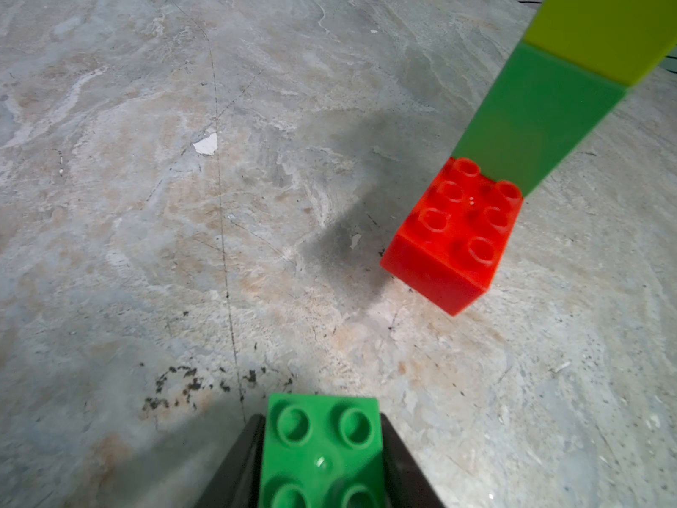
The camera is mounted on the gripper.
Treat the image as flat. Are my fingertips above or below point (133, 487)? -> Above.
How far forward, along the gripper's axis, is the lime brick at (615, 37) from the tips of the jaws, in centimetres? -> 2.7 cm.
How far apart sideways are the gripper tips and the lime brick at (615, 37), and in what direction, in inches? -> Right 3.0 in.
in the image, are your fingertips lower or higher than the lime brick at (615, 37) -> Lower.
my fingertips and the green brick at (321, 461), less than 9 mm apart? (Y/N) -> N.
